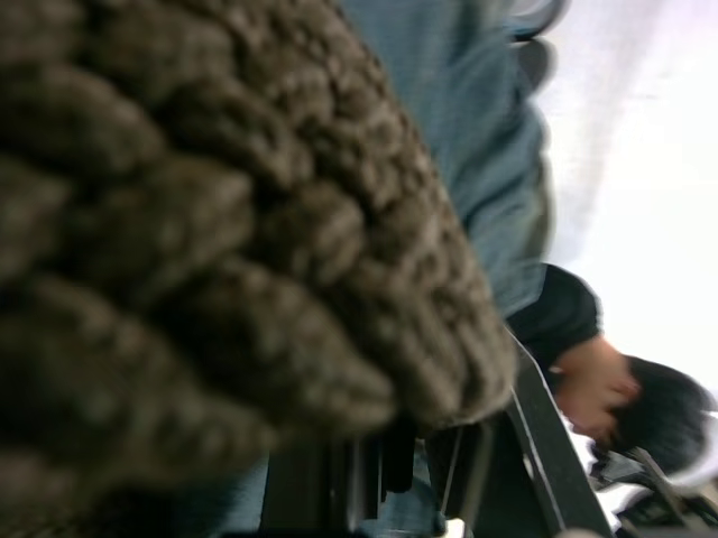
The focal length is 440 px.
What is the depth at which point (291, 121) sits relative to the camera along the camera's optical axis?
0.06 m

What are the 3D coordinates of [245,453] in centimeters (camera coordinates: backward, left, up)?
(-4.8, 1.3, -2.0)

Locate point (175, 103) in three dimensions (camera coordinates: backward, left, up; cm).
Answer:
(-4.8, 2.0, 1.8)

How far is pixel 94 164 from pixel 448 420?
55mm

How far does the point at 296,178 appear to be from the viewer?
0.05 metres

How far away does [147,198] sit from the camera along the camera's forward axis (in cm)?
4.6

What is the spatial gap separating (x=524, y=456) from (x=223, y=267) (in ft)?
0.16

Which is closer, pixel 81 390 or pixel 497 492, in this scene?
pixel 81 390

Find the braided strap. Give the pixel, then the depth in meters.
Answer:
[224,224], 0.050 meters

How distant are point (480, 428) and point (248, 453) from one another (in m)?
0.04

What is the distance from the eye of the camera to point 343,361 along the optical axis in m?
0.05

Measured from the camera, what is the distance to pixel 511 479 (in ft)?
0.20

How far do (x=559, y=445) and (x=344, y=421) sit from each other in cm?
3.4

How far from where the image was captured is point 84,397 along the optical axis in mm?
44

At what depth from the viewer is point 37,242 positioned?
4.5 centimetres

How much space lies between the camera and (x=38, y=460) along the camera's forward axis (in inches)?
1.75
